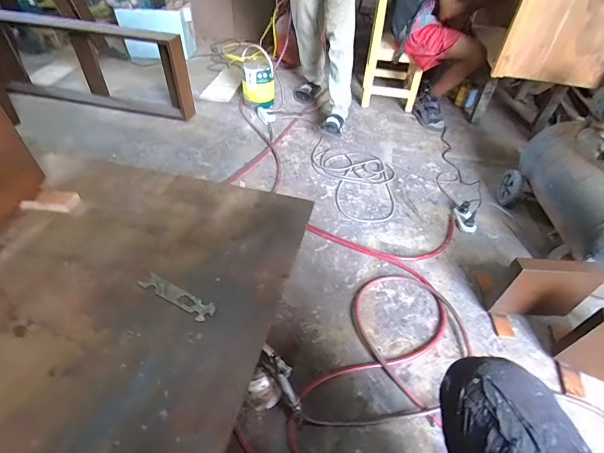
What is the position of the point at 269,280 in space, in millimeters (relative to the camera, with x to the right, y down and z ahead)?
(-52, 89, 578)

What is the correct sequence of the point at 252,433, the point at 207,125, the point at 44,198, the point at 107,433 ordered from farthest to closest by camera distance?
the point at 207,125, the point at 252,433, the point at 44,198, the point at 107,433

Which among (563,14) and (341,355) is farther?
(563,14)

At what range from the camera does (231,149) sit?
165.1cm

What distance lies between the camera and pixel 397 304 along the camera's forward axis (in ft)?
3.481

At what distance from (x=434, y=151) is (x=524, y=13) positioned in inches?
25.11

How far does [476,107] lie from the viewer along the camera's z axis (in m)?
1.971

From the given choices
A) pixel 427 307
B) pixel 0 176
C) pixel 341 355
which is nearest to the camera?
pixel 0 176

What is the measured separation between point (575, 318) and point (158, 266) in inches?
49.09

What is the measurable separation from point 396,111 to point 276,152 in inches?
31.52

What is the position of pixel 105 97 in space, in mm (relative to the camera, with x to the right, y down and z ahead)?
(-1068, -700, 1957)

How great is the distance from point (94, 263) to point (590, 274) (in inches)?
48.98

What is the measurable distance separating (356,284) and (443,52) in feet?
3.889

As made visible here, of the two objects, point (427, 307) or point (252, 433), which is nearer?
point (252, 433)

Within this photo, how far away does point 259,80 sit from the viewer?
1.874 m

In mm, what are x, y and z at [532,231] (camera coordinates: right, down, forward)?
(918, 21, 1390)

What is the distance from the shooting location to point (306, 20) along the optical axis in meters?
1.773

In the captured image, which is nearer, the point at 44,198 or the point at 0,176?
the point at 0,176

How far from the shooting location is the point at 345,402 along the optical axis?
2.770 ft

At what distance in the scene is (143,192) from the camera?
73.1 centimetres

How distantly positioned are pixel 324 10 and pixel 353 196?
3.143 feet

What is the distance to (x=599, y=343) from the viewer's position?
852mm

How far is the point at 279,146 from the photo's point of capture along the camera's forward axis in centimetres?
171.1
